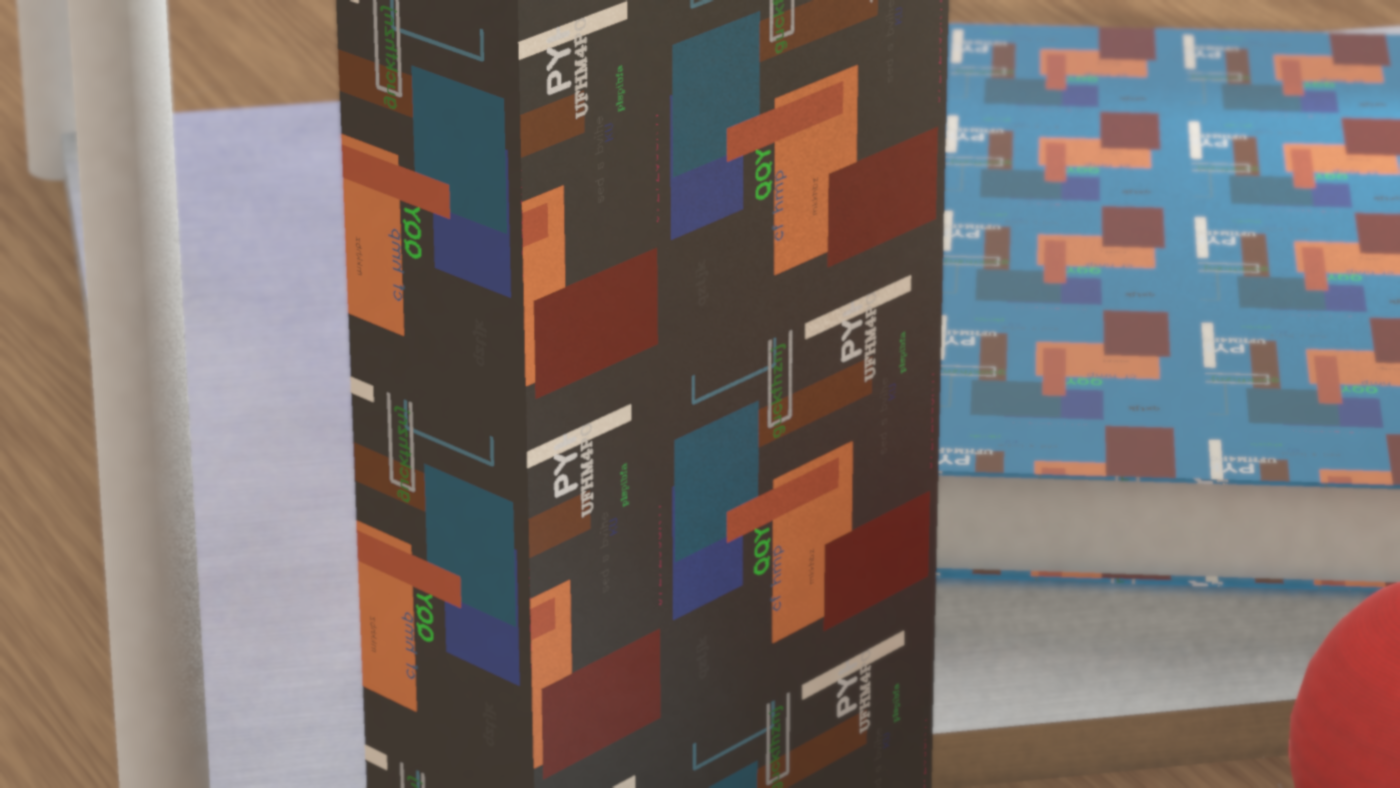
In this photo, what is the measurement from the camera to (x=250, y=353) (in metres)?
0.928

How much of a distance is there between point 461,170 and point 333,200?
0.365 m

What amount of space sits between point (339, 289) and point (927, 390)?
0.267m

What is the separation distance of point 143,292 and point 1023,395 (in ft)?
0.671

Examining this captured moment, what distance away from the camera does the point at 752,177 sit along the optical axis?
0.667 meters

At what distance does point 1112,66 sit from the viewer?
101.0 cm

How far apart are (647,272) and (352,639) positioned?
0.602ft

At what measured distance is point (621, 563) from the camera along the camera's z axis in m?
0.671

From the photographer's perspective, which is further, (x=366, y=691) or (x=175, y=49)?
(x=175, y=49)

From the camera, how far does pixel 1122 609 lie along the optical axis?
82.9 cm

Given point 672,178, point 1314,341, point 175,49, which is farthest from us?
point 175,49

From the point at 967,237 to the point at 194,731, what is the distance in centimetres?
23.5

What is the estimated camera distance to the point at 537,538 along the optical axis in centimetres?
65.5

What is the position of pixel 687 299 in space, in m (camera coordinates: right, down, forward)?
(-0.002, -0.014, 0.664)

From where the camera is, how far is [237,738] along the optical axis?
2.584ft

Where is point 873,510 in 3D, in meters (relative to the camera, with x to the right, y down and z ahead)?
(0.027, 0.018, 0.713)

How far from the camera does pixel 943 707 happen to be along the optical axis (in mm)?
797

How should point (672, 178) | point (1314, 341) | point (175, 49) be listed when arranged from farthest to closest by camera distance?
1. point (175, 49)
2. point (1314, 341)
3. point (672, 178)

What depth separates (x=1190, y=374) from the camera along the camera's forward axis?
0.867 meters

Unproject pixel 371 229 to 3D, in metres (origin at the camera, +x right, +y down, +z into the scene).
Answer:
(-0.047, -0.024, 0.656)

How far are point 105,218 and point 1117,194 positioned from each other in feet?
0.961

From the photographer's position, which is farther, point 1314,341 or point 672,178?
point 1314,341

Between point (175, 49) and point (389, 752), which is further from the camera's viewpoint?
point (175, 49)
